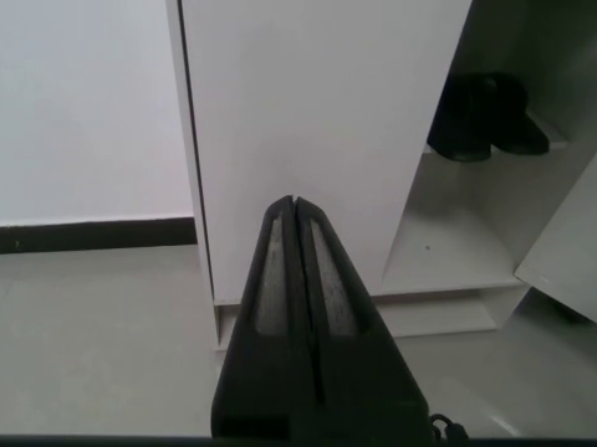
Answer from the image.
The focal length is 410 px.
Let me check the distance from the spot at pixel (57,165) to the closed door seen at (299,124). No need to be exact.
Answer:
roughly 53 cm
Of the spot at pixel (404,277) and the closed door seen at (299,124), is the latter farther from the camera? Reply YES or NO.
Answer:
NO
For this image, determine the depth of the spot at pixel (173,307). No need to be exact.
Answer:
roughly 76 cm
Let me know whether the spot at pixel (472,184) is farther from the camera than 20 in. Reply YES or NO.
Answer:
YES
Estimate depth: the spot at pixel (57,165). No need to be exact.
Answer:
roughly 71 cm
